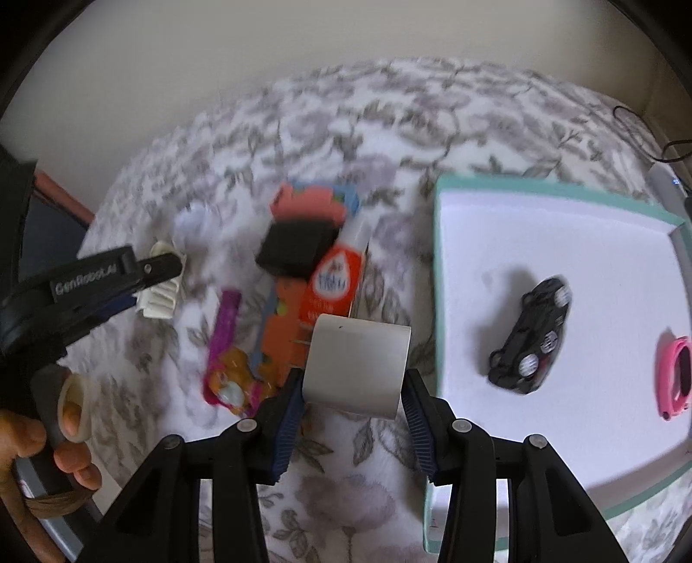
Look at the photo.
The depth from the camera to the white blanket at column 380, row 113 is 24 centimetres.
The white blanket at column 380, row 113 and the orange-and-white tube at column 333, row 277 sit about 22 centimetres from each other.
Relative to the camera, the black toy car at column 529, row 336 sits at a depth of 12 centimetres.
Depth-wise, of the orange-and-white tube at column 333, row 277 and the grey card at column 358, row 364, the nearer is the grey card.
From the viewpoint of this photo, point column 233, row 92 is 38 centimetres away.
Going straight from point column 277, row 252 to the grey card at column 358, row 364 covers 11 centimetres.
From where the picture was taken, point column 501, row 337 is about 15 centimetres away.
